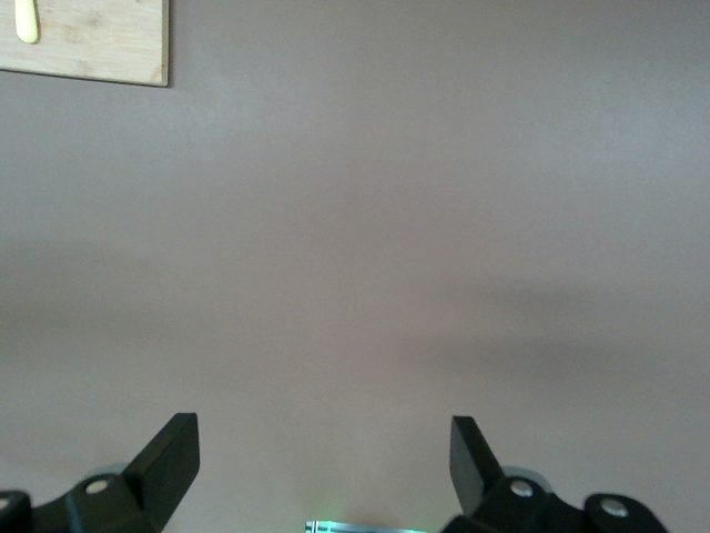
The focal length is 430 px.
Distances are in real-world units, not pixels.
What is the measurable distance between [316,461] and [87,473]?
0.365 m

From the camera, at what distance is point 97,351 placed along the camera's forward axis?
2.041 feet

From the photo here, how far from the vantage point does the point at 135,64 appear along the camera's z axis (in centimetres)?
53.1

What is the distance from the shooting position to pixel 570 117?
52.8 centimetres

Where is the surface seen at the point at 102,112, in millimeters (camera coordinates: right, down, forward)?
(-329, -200, 548)

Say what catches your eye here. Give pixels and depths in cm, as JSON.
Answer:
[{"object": "cutting board", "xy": [101, 44], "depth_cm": 52.7}]

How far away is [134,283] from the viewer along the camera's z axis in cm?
59.7

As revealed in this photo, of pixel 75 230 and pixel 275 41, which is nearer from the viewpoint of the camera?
pixel 275 41

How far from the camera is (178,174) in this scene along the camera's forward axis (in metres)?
0.562

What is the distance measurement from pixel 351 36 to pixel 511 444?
60.1 centimetres

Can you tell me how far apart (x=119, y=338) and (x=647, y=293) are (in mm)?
739

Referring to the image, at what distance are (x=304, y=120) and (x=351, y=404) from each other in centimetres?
39.9

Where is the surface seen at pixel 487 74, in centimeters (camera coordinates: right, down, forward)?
(15.8, -23.6, 52.1)

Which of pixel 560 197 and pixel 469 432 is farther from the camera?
pixel 560 197

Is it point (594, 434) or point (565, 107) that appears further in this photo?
point (594, 434)

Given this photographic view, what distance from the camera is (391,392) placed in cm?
61.9

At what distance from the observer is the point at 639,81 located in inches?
20.31

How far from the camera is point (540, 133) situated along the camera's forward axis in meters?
0.534
